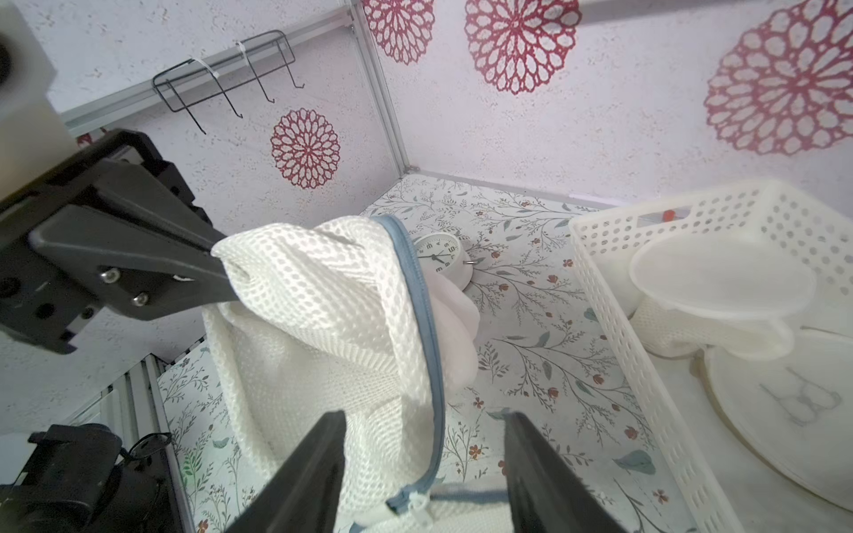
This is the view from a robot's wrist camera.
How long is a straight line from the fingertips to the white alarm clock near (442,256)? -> Around 414 millimeters
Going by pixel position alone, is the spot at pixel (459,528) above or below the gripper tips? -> Below
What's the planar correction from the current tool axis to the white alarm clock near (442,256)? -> Right 29 millimeters; down 131 millimeters
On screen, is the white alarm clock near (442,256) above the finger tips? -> Yes
